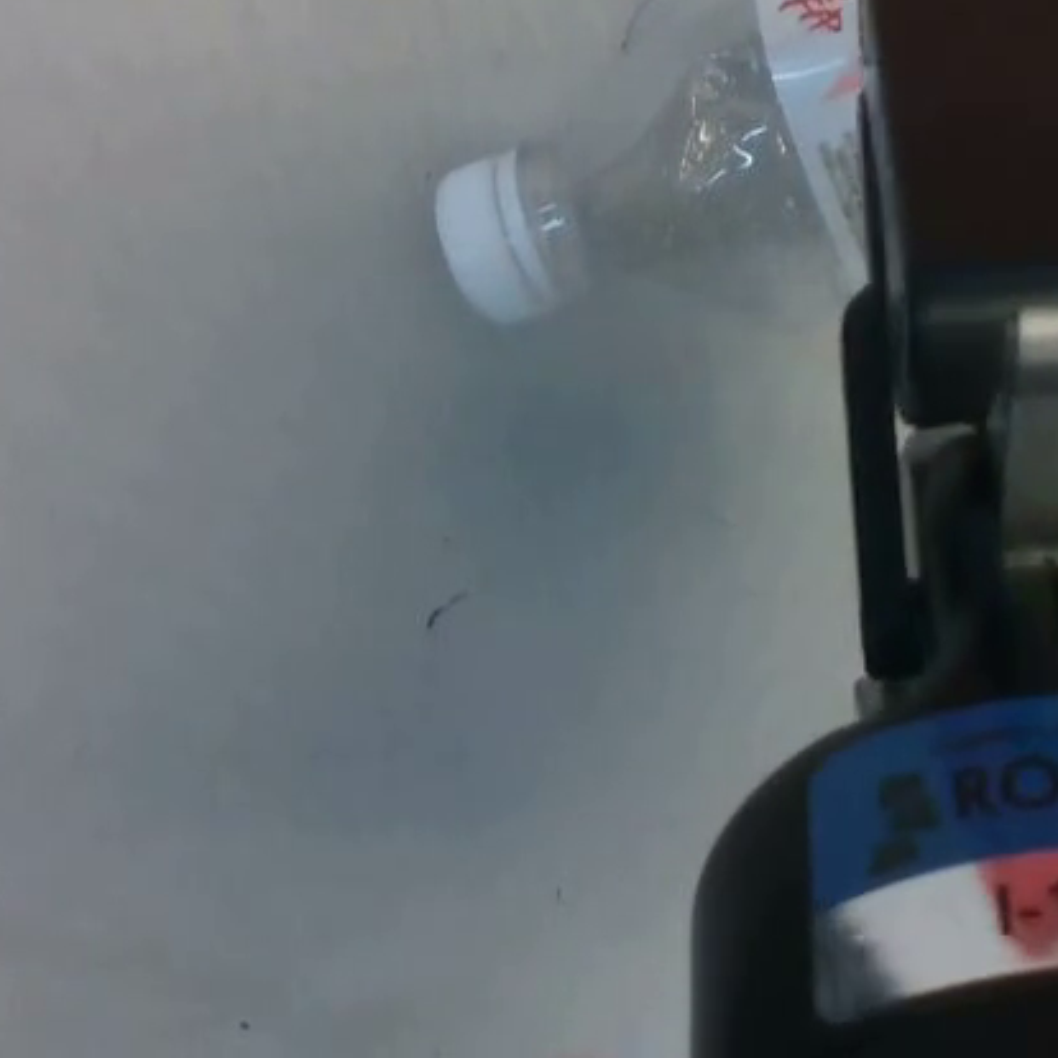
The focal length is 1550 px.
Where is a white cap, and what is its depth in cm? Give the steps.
Position in the image: (489, 238)
Endpoints: (468, 163), (516, 320)
Size in pixels = sqrt((516 - 468)^2 + (320 - 163)^2) = 164 px
Physical size: about 3.1 cm
Depth = focal length * physical size / size in pixels = 1550 * 3.1 / 164 = 29.3 cm
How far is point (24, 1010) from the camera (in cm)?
52.0
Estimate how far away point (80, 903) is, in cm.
48.4
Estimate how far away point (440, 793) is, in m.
0.46
